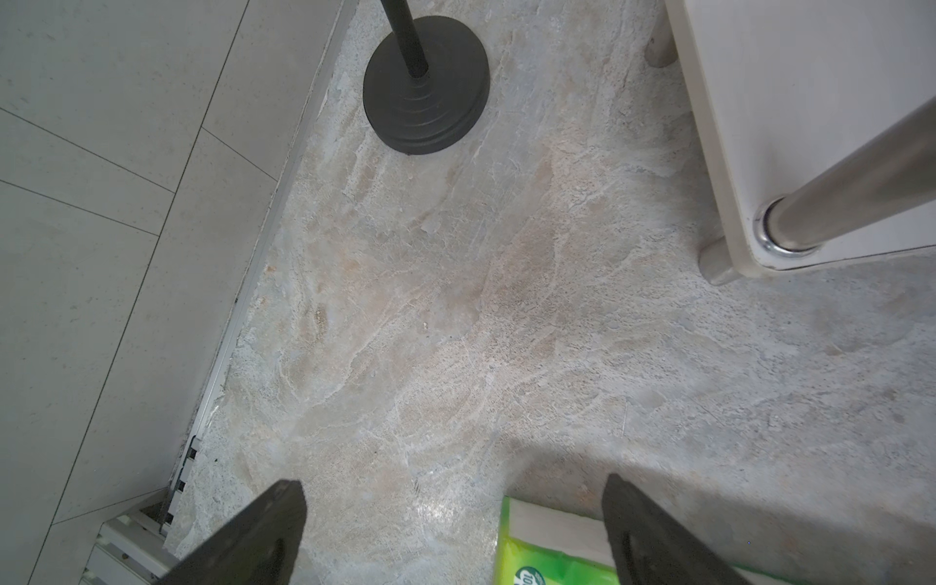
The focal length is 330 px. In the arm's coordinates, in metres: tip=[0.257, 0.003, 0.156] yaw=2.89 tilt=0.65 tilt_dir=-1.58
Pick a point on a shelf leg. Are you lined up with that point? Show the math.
Shelf leg: pixel (791, 217)
Where the gripper would land if it went straight down: (494, 412)
Error right in the picture ≈ 0.142 m
Error up in the picture ≈ 0.093 m
Picture right, in the arm's axes = (cos(yaw), sin(yaw)) = (cos(2.89), sin(2.89)) = (-0.969, 0.249)
Picture up, in the arm's axes = (-sin(yaw), cos(yaw)) = (-0.249, -0.969)
Move = error right * picture right + error up * picture up = 0.142 * (-0.969, 0.249) + 0.093 * (-0.249, -0.969) = (-0.161, -0.055) m
Goal = tip + move = (0.257, 0.003) + (-0.161, -0.055) = (0.096, -0.052) m
Distance to move = sqrt((-0.161)^2 + (-0.055)^2) = 0.170 m
Lined up (within 0.02 m)? 0.170 >= 0.02, so no
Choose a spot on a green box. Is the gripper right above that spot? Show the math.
Green box: pixel (548, 553)
Where the gripper would land if it went straight down: (494, 412)
Error right in the picture ≈ 0.031 m
Error up in the picture ≈ -0.056 m
Picture right, in the arm's axes = (cos(yaw), sin(yaw)) = (cos(2.89), sin(2.89)) = (-0.969, 0.249)
Picture up, in the arm's axes = (-sin(yaw), cos(yaw)) = (-0.249, -0.969)
Move = error right * picture right + error up * picture up = 0.031 * (-0.969, 0.249) + (-0.056) * (-0.249, -0.969) = (-0.016, 0.062) m
Goal = tip + move = (0.257, 0.003) + (-0.016, 0.062) = (0.241, 0.065) m
Distance to move = sqrt((-0.016)^2 + 0.062^2) = 0.064 m
Lined up (within 0.02 m)? 0.064 >= 0.02, so no
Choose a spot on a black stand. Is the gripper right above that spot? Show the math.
Black stand: pixel (424, 85)
Where the gripper would land if it went straight down: (494, 412)
Error right in the picture ≈ -0.048 m
Error up in the picture ≈ 0.244 m
Picture right, in the arm's axes = (cos(yaw), sin(yaw)) = (cos(2.89), sin(2.89)) = (-0.969, 0.249)
Picture up, in the arm's axes = (-sin(yaw), cos(yaw)) = (-0.249, -0.969)
Move = error right * picture right + error up * picture up = -0.048 * (-0.969, 0.249) + 0.244 * (-0.249, -0.969) = (-0.014, -0.248) m
Goal = tip + move = (0.257, 0.003) + (-0.014, -0.248) = (0.243, -0.245) m
Distance to move = sqrt((-0.014)^2 + (-0.248)^2) = 0.248 m
Lined up (within 0.02 m)? 0.248 >= 0.02, so no
